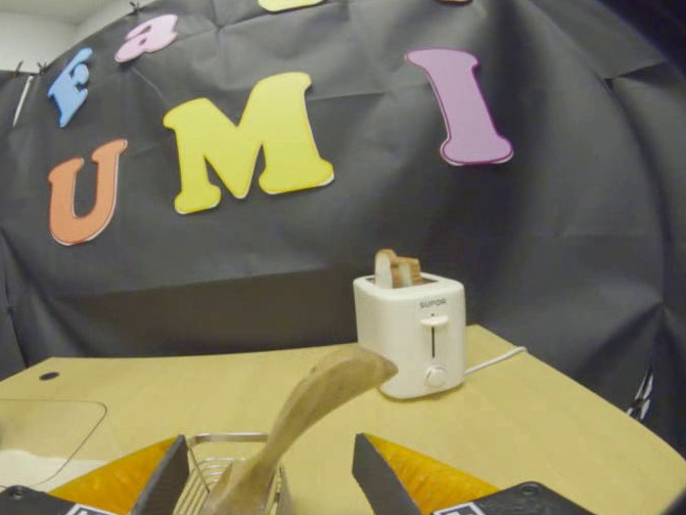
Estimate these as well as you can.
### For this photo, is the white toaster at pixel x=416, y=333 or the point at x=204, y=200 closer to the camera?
white toaster at pixel x=416, y=333

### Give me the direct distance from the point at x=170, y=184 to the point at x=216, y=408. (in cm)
55.7

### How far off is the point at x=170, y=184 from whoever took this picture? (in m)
0.679

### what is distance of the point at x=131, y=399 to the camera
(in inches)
17.5

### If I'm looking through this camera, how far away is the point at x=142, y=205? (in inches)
26.9

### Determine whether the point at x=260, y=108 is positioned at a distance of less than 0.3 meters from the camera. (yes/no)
no

